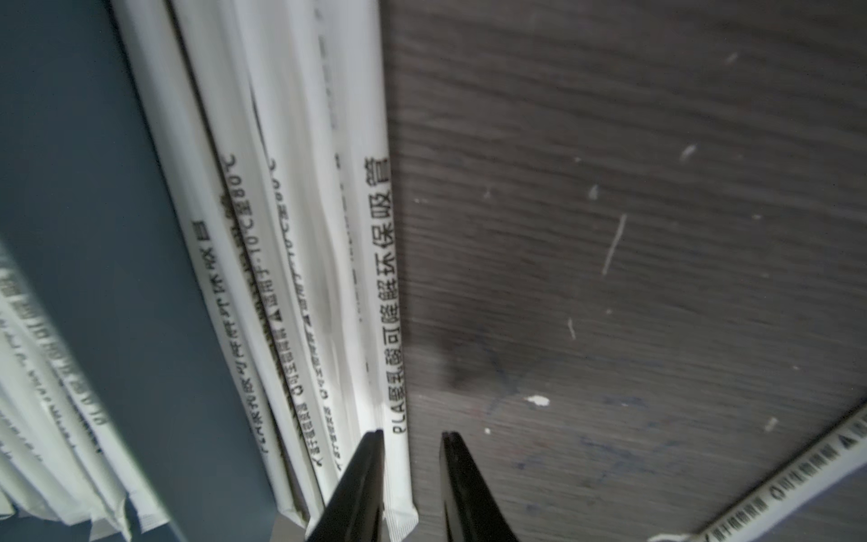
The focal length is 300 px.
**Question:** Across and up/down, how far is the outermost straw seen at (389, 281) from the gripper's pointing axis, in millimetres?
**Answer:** 10 mm to the left / 46 mm up

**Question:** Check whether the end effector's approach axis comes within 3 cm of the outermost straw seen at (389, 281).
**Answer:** no

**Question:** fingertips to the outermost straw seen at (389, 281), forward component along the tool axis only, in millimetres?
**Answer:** about 16 mm

